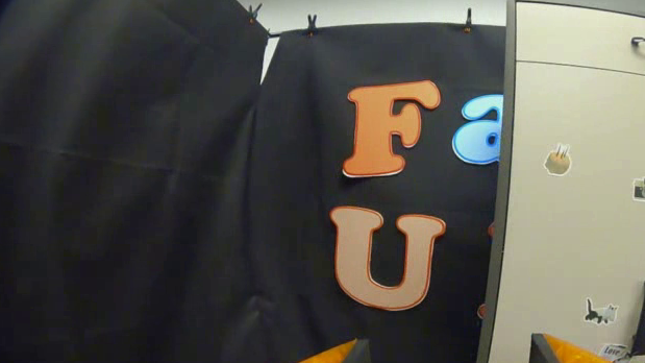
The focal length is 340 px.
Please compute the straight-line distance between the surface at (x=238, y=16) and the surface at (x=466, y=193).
100.1 centimeters
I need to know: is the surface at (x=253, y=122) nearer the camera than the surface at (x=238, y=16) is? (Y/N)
N
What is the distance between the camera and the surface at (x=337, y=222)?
104.5 centimeters
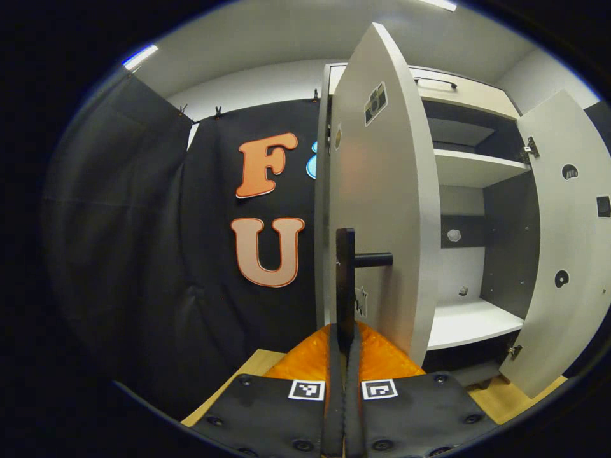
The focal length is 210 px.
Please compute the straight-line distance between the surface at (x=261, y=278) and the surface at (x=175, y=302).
49.7 centimeters
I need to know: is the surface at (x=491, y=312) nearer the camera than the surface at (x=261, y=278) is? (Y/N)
Y
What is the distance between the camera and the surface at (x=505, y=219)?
35.9 centimeters
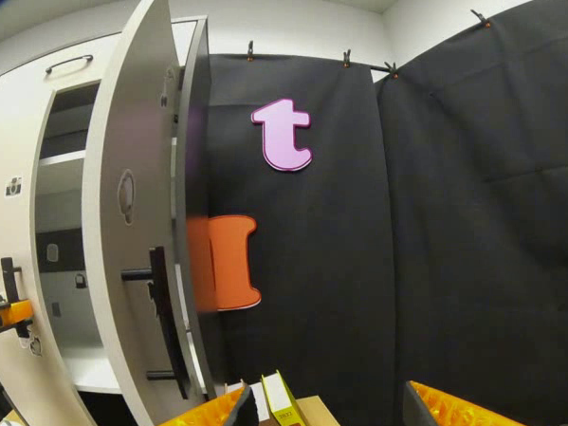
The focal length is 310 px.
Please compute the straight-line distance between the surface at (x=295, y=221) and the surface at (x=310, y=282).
8.8 centimeters
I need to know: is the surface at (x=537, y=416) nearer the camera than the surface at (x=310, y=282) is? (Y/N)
Y
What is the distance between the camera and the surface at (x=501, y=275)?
23.8 centimeters
